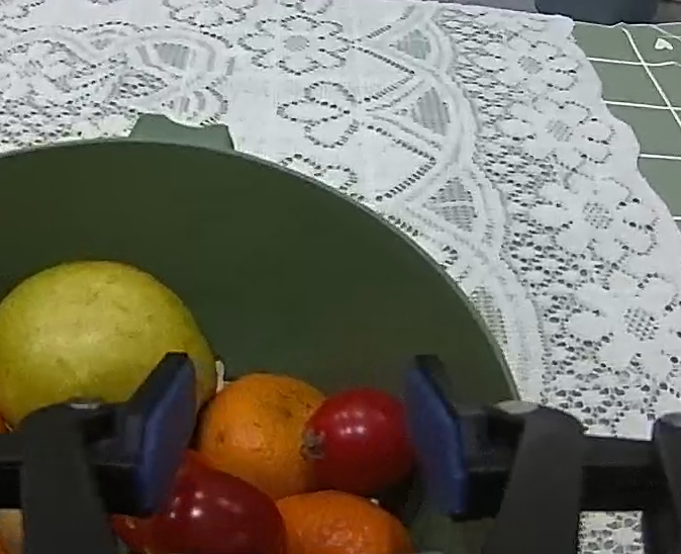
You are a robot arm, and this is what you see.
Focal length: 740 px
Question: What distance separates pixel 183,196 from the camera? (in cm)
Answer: 22.1 cm

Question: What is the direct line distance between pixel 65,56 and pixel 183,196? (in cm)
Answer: 22.9 cm

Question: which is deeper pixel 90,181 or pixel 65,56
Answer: pixel 65,56

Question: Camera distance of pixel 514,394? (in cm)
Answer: 16.0 cm

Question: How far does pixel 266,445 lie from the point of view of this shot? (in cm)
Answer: 20.2 cm

